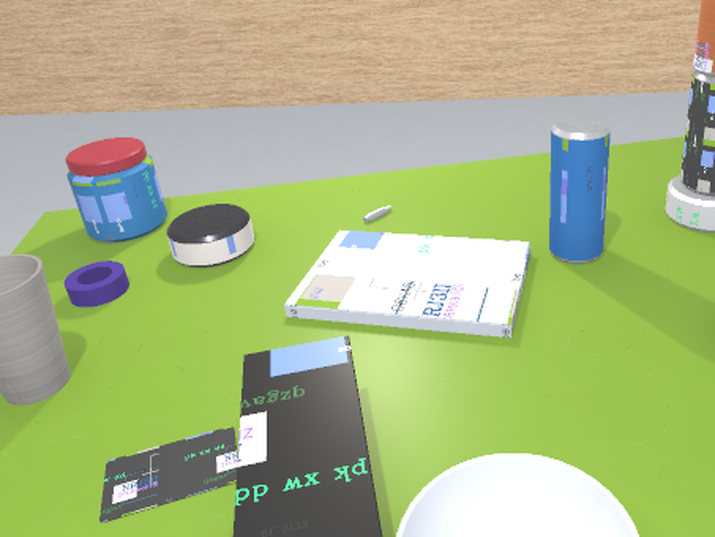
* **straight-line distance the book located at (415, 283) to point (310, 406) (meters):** 0.224
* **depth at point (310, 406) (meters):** 0.422
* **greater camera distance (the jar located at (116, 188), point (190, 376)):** jar located at (116, 188)
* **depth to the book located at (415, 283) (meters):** 0.618
